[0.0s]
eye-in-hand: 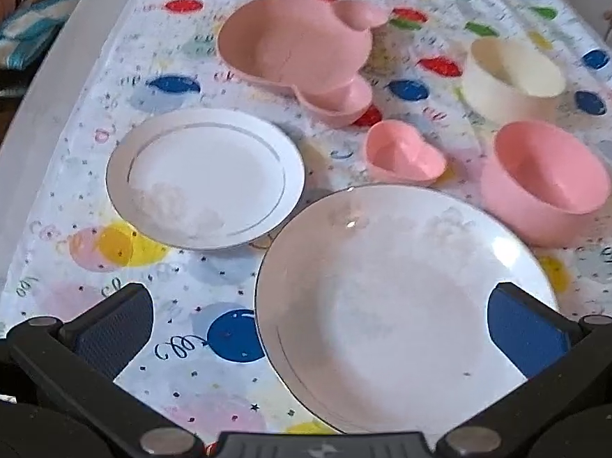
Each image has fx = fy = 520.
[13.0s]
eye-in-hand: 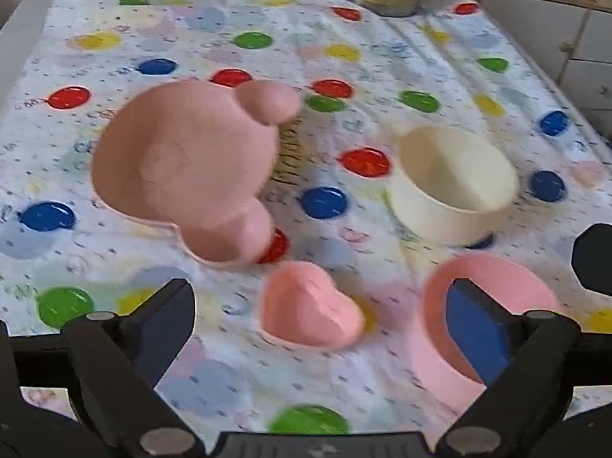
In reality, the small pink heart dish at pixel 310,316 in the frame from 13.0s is 76 millimeters wide.
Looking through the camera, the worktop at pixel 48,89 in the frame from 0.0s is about 474 millimeters away.
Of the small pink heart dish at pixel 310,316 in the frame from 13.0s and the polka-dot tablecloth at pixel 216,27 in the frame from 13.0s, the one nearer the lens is the small pink heart dish.
